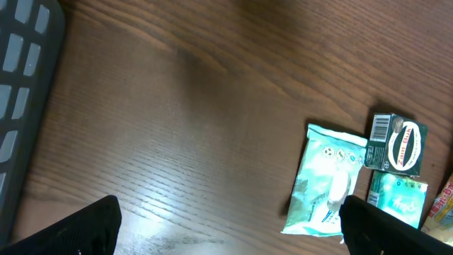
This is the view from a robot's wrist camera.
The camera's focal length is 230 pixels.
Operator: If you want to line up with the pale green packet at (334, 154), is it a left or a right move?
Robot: right
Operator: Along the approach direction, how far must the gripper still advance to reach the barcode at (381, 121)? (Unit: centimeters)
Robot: 16.6
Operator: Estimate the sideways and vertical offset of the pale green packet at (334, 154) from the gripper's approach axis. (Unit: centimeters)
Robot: 11.4 to the right; 6.1 down
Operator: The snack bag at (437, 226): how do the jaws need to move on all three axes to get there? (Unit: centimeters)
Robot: 26.2 to the right; 16.3 down; 13.2 forward
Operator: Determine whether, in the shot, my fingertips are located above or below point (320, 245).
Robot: above
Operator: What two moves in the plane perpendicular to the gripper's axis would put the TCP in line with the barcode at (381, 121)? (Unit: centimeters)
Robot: 17.4 to the right; 3.5 down
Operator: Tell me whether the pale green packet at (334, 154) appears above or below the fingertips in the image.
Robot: above
